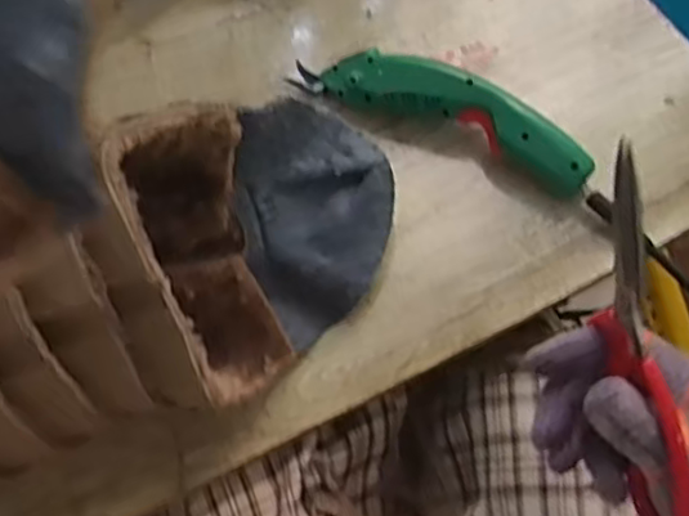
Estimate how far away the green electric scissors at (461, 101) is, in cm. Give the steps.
Edges: (297, 61), (587, 184)
Real size across the view ≈ 24.1 cm
Apparent size = √((587 - 297)² + (184 - 61)²) = 315 px
Focal length ≈ 780 px
Depth = focal length · real size / apparent size = 780 · 24.1 / 315 = 59.7 cm
